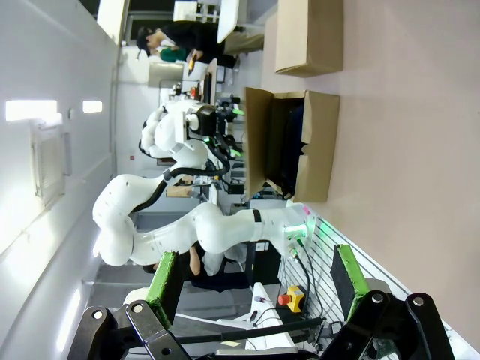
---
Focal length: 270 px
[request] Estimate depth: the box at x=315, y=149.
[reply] approximately 0.55 m
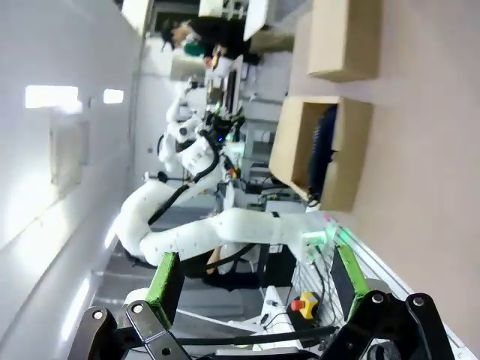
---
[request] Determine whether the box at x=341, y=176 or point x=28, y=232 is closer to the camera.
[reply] the box at x=341, y=176
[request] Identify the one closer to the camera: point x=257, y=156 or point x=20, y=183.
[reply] point x=20, y=183
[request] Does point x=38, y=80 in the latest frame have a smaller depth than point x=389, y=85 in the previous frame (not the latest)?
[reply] no
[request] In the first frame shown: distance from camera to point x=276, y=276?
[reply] approximately 2.41 m
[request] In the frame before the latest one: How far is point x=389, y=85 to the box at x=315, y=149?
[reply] approximately 0.21 m
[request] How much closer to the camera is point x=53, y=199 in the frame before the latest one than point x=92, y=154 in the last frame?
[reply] 0.78 m
